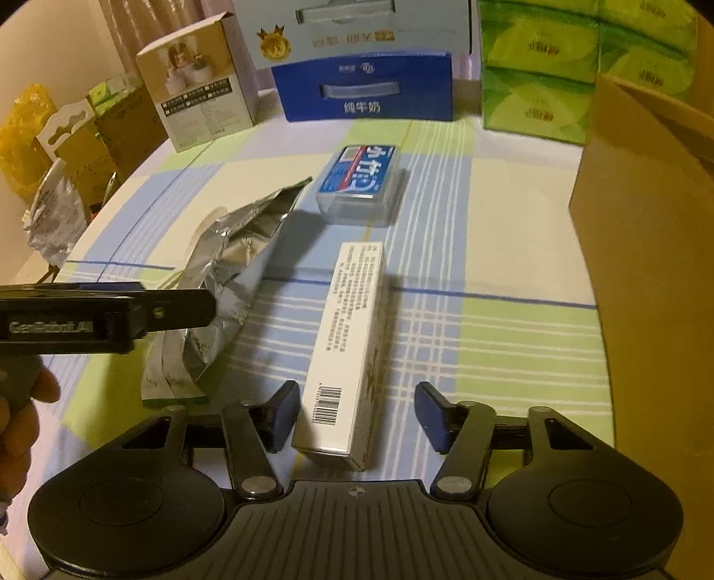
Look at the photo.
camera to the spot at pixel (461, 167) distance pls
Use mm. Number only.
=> 286
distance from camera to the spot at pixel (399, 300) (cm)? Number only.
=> 21.2
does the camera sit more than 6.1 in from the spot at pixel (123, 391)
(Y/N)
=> Y
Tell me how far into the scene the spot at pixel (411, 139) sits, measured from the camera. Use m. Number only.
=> 0.328
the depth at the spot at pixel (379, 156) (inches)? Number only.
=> 10.2
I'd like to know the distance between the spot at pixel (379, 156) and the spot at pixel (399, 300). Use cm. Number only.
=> 13.0
